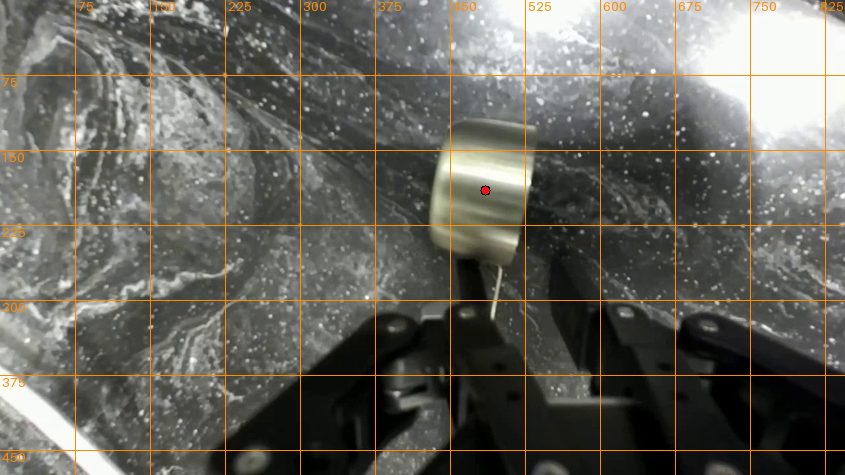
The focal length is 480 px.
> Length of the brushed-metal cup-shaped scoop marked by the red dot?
approximately 0.040 meters
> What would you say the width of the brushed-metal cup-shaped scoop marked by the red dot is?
approximately 0.026 meters
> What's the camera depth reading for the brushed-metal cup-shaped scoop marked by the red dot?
approximately 0.131 meters
